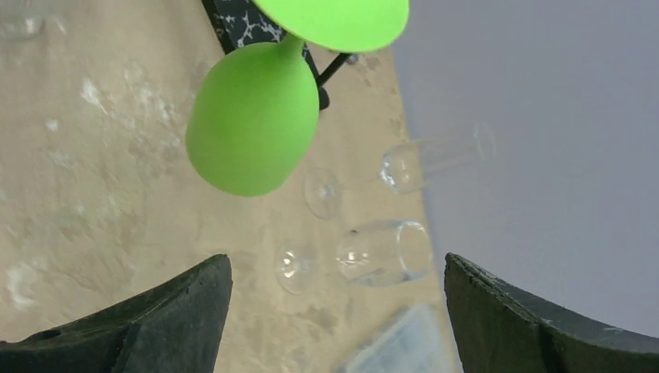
**Question:** Which is nearest the camera out of pixel (x=410, y=65) and pixel (x=383, y=217)?
**Answer:** Pixel (x=383, y=217) is closest.

**Question:** Would you say pixel (x=30, y=346) sits under 15 cm away from the camera? (Y/N)
**Answer:** Y

**Question:** what is distance of pixel (x=77, y=181) to the camera
Roughly is fine.
**Answer:** About 36 cm from the camera.

**Question:** distance from camera to pixel (x=501, y=21)? Roughly is fine.
**Answer:** Roughly 68 cm from the viewpoint.

